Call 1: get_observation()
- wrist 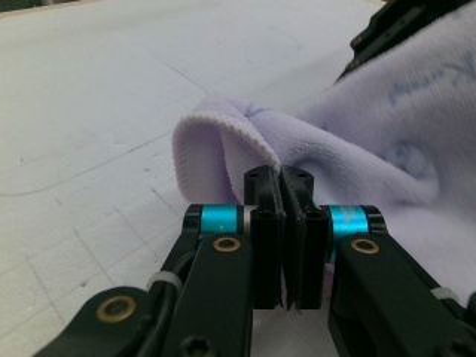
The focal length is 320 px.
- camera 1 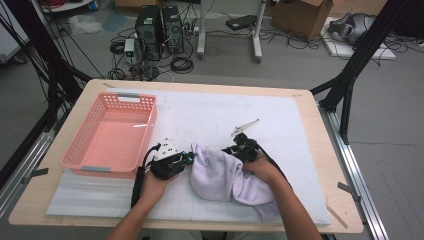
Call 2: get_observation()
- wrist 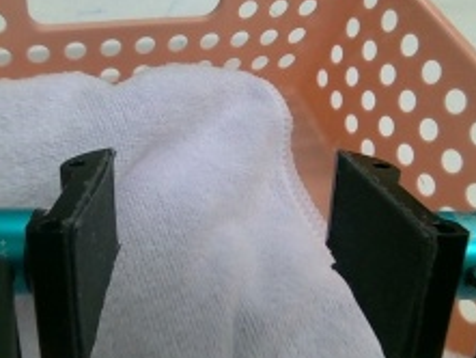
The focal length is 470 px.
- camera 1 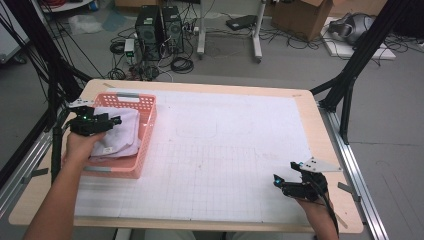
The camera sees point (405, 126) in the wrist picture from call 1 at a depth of 5 inches.
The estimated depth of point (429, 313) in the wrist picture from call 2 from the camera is 3 inches.
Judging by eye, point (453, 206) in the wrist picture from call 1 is 5 inches from the camera.
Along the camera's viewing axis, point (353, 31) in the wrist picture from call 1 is 14 inches out.
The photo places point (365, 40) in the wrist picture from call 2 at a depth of 8 inches.
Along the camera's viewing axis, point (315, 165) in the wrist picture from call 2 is 9 inches out.
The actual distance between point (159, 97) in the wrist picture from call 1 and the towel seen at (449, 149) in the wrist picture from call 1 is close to 7 inches.
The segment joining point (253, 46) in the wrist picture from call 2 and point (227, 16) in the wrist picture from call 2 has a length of 1 inch.
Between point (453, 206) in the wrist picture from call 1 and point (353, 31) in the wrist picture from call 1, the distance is 11 inches.
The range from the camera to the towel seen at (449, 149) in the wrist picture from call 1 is 4 inches.
